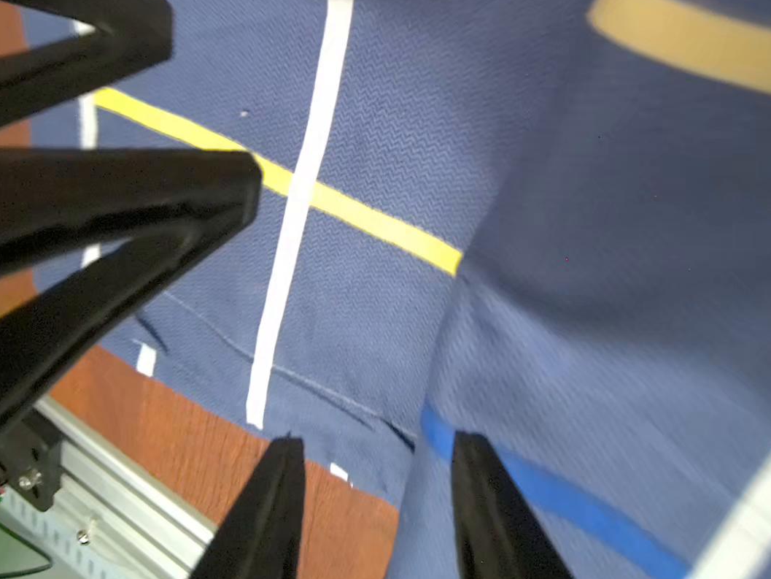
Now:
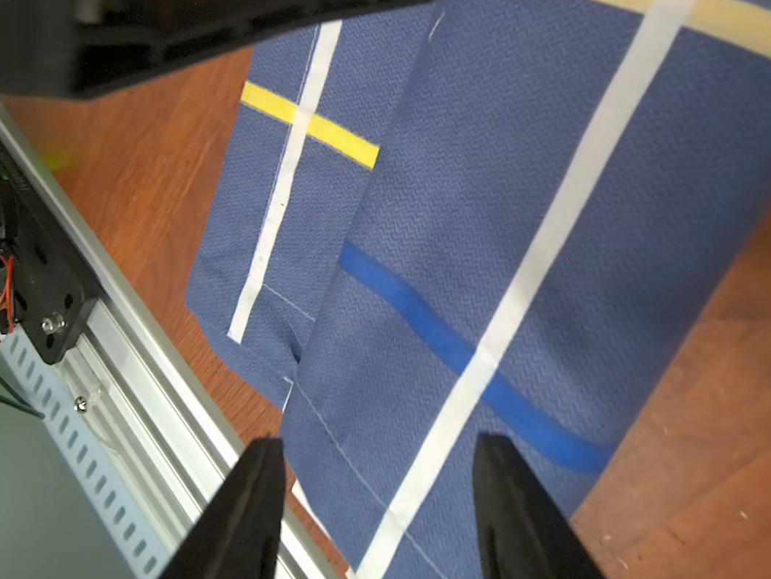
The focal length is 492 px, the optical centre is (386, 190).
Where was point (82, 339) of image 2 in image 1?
[64, 478]
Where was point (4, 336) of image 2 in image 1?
[0, 497]
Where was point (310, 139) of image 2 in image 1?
moved
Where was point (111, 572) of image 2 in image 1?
out of view
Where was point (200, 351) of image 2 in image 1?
[159, 464]
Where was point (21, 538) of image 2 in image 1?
out of view
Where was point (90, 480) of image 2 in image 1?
out of view
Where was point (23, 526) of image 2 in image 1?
out of view
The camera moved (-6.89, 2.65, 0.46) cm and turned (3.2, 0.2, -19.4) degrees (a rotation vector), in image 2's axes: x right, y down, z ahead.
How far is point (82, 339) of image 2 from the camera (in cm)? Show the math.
Match in image 1: (64, 478)
Lens distortion: small, but non-square pixels can throw off triangulation
Depth ≈ 29.5 cm
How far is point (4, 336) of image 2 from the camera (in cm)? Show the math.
Match in image 1: (0, 497)
Lens distortion: small, but non-square pixels can throw off triangulation
Depth ≈ 32.6 cm
